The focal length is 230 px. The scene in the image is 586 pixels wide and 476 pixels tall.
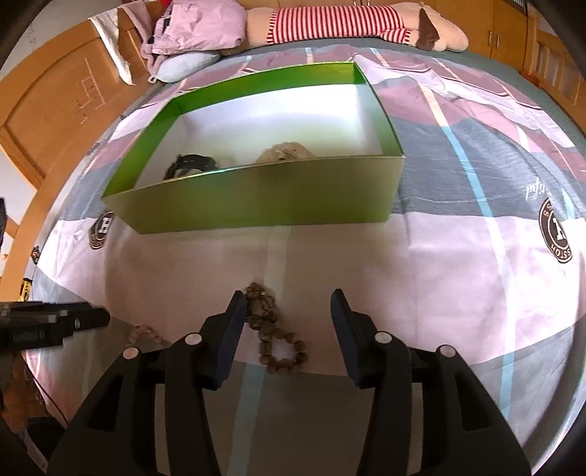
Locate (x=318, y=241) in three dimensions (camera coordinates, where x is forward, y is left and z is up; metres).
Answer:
(0.182, -0.024, -0.002)

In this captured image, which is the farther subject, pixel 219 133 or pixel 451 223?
pixel 219 133

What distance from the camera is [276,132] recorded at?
0.271 m

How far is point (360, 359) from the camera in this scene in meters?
0.069

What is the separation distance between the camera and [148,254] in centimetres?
21.2

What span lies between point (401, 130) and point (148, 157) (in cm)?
32.6

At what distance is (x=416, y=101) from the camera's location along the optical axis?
0.258 m

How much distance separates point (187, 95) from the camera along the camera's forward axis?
263 mm

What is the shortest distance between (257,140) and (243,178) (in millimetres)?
154

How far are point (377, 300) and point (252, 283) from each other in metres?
0.096

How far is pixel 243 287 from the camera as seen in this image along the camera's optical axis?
175mm

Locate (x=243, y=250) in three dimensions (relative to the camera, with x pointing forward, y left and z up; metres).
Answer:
(0.192, 0.040, -0.009)

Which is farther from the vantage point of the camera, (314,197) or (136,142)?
(136,142)

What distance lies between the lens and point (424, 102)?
249 mm

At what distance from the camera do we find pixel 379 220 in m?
0.177

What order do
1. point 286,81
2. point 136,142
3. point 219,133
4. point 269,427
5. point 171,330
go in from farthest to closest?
1. point 219,133
2. point 286,81
3. point 136,142
4. point 171,330
5. point 269,427

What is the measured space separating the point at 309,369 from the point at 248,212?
0.128m

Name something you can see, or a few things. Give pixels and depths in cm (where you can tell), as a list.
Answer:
- striped plush toy (359, 22)
- lilac garment (197, 26)
- black watch (192, 163): 17.5 cm
- green box (264, 199): 16.6 cm
- brown bead bracelet (273, 329)
